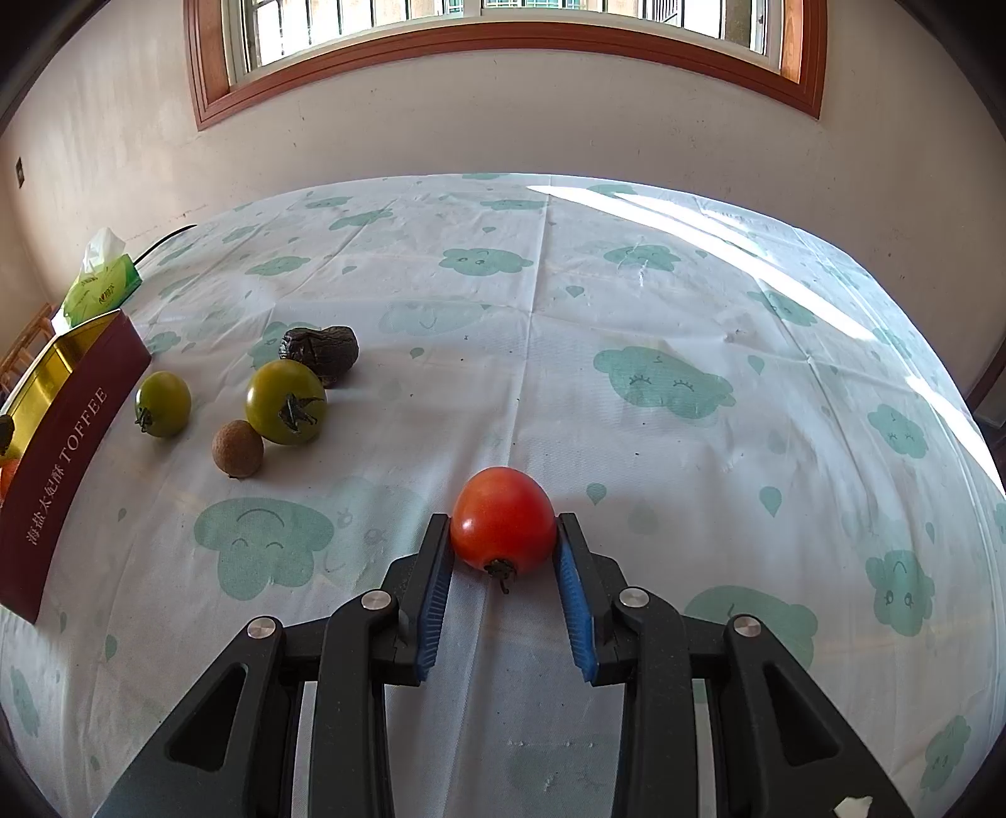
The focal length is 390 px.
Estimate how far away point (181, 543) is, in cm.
12.0
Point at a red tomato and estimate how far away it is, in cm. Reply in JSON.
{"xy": [504, 518], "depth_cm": 10.3}
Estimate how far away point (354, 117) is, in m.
0.610
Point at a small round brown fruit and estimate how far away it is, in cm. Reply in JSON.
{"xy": [239, 447], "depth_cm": 13.2}
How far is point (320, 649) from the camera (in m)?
0.066
